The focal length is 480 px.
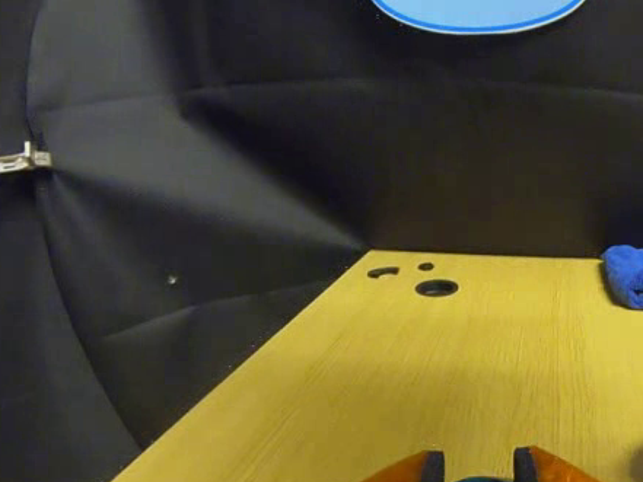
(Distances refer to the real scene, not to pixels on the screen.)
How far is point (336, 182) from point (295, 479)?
0.478 meters

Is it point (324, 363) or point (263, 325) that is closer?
point (324, 363)

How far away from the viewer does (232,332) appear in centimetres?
74.8

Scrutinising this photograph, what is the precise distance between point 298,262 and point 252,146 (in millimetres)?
215

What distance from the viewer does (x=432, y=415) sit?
33.4 cm

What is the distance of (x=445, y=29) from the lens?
485 millimetres

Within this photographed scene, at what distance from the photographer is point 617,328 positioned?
0.407 metres

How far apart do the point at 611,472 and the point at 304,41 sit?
2.067 ft

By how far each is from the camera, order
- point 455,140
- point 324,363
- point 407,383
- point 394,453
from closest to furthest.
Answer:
point 394,453
point 407,383
point 324,363
point 455,140

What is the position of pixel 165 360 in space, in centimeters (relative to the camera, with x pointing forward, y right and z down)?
(71.3, -26.8, 21.4)

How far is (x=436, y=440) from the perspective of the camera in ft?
0.997

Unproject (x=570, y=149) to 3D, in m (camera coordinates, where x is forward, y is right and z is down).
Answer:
(0.509, 0.307, -0.135)

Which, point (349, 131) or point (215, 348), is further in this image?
point (215, 348)

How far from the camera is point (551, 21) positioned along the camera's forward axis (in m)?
0.434

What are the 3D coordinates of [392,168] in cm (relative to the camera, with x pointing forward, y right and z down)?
(62.3, 9.6, -11.4)

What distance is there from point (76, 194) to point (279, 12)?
41.1cm

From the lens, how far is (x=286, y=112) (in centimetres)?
63.4

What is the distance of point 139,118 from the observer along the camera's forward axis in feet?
2.151

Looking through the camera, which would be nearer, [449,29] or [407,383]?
[407,383]

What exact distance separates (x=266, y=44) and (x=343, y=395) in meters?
0.513

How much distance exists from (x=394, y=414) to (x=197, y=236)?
46.8 cm

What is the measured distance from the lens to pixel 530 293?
1.717ft

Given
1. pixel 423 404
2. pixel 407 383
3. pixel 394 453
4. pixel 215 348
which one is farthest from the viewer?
pixel 215 348
